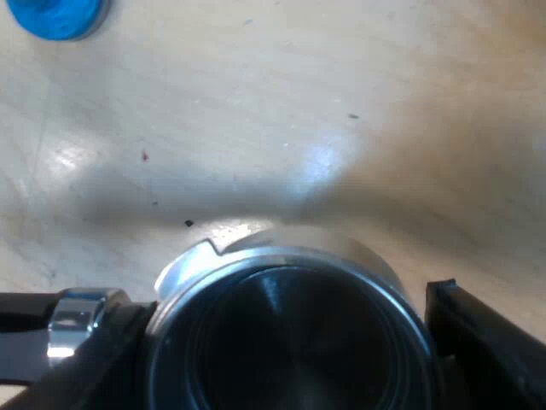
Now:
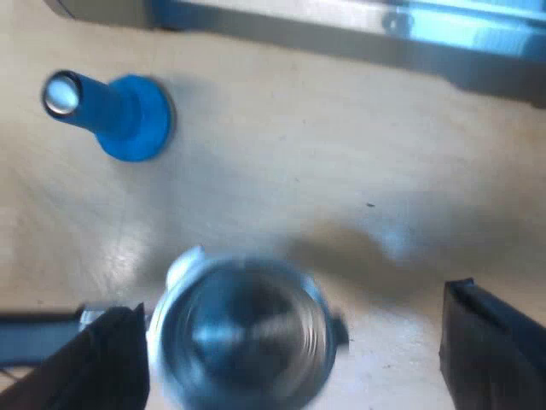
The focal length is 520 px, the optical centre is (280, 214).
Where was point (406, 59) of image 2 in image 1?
out of view
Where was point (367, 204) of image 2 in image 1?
[349, 115]
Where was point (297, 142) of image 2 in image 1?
[267, 29]
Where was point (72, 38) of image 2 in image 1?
out of view
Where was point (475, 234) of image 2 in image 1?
[471, 158]
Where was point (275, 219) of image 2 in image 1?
[236, 126]
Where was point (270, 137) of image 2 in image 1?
[232, 20]
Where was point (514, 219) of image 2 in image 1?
[518, 142]
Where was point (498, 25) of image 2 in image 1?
out of view
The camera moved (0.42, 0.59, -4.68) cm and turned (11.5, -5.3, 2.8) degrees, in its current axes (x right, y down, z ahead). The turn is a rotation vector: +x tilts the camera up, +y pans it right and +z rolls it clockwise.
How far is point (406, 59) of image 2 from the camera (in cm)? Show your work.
Same point in image 1: out of view, so can't triangulate
Depth ~ 26.4 cm
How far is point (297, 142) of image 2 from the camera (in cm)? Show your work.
Same point in image 1: (267, 29)
Lens distortion: small
Without the rotation = (267, 29) rotated by (-11.5, 5.3, -2.8) degrees = (309, 140)
Shift in x = 309 - 297 = 12 px
Pixels from centre = 309 - 280 = 29 px
Depth = (focal length * move right - pixels from centre * move ahead) / shift = (520 * 0.42 - 29 * (-4.68)) / 12 = (218.4 - (-135.72)) / 12 = 354.12 / 12 = 29.5 cm
